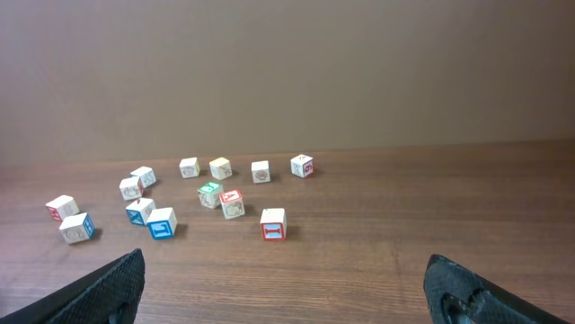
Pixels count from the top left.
Question: Does the straight-line distance between the gripper's fingertips and the green-faced cube at pixel (210, 190) exceed 23 inches? Return a boolean.
Answer: False

Question: Which lateral direction should the end effector move to get clear of the red-faced cube at pixel (272, 221)?
Answer: right

